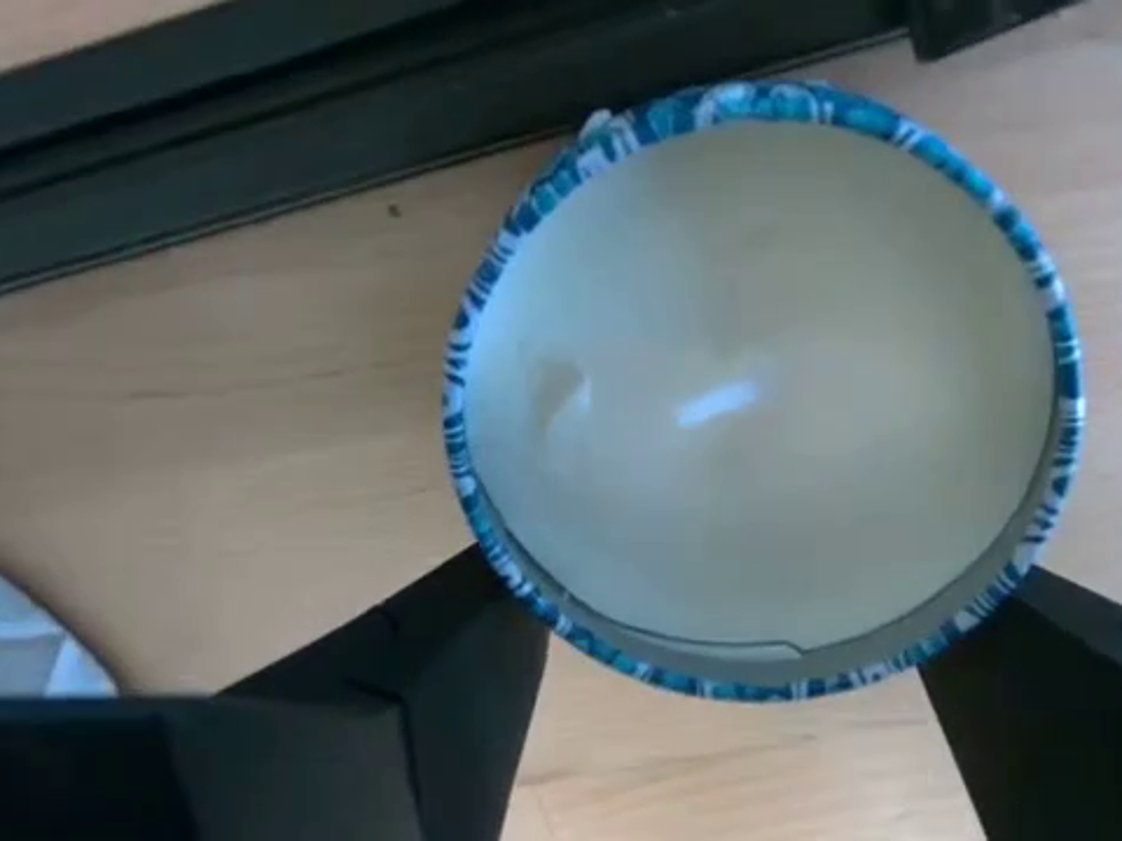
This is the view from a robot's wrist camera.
The 3D distance between the blue-and-white patterned round candle holder at [763, 398] and the blue-patterned holder at [695, 108] comes to 2.9 cm.
Edge to edge, the blue-patterned holder at [695, 108] spans 5.8 cm.
The blue-and-white patterned round candle holder at [763, 398] measures 5.9 cm across.
As far as I can tell, the blue-patterned holder at [695, 108] is 6.3 cm from the camera.
